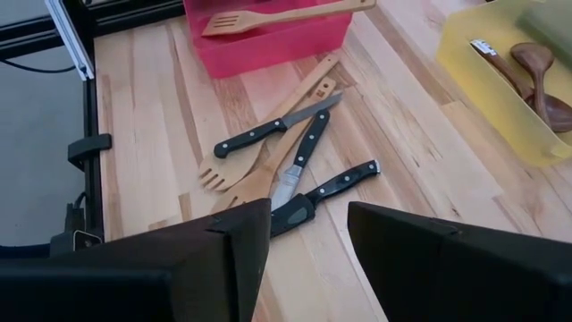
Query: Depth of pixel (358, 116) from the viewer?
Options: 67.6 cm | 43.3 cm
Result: 43.3 cm
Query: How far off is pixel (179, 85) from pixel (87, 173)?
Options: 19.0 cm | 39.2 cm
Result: 19.0 cm
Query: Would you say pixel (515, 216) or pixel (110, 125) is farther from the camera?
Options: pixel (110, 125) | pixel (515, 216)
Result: pixel (110, 125)
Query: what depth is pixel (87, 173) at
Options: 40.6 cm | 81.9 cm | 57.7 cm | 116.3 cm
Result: 40.6 cm
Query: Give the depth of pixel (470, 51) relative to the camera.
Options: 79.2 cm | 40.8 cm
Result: 40.8 cm
